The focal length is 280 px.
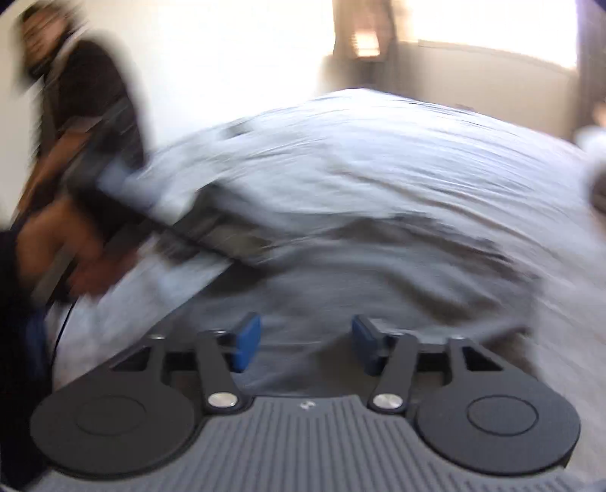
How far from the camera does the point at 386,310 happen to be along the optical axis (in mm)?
255

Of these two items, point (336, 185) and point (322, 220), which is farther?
point (336, 185)

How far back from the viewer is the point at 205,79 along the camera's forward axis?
152.2 centimetres

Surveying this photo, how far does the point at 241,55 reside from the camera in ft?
5.227

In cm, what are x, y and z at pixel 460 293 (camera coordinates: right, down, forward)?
(16.2, 4.4, 26.0)

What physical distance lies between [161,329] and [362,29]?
2.601 meters

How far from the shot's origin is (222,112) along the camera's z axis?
1.717 metres

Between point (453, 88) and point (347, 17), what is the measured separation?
3.800ft

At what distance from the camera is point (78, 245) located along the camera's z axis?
17.0cm

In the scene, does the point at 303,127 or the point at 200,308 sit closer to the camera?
the point at 200,308

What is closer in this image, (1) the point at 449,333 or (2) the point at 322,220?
(1) the point at 449,333

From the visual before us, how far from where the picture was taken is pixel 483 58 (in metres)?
1.530

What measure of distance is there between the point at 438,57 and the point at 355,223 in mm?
2454

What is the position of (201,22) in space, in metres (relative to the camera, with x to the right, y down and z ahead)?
(-0.674, -1.490, 1.277)

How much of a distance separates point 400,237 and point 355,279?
97mm

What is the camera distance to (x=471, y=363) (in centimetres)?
7.2

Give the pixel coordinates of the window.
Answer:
(493,22)

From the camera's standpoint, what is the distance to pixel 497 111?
168.7 cm
